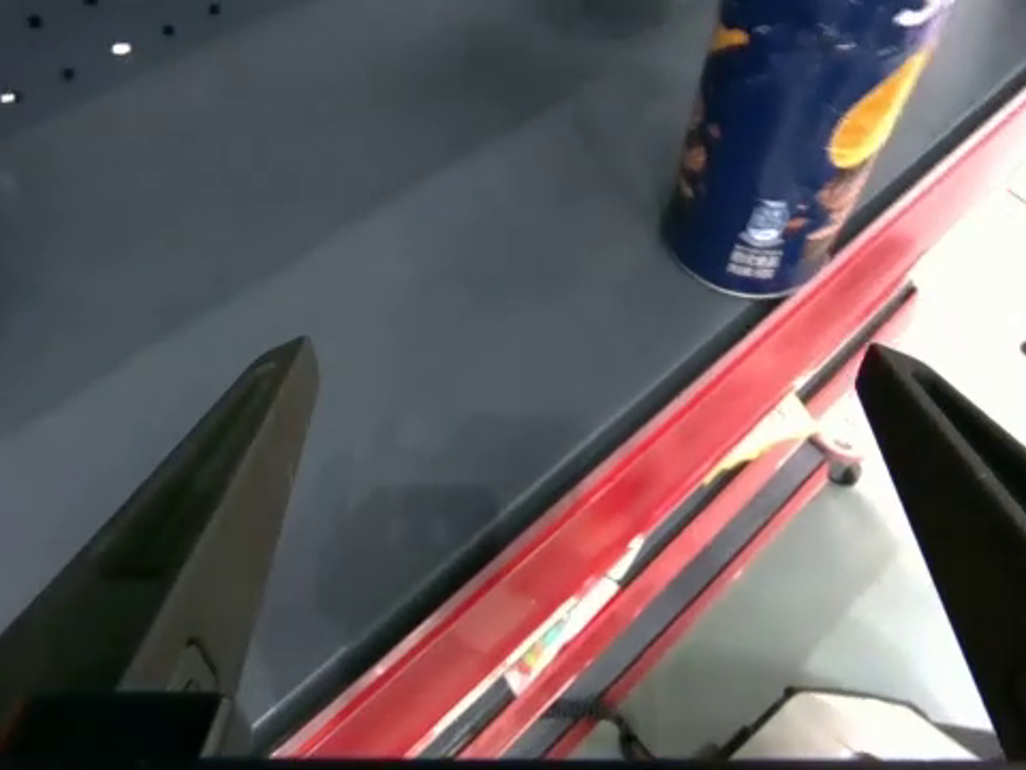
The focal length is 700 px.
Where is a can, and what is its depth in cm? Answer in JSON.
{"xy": [813, 65], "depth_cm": 19.6}
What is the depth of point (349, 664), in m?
0.20
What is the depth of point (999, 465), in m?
0.10
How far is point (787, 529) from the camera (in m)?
1.20
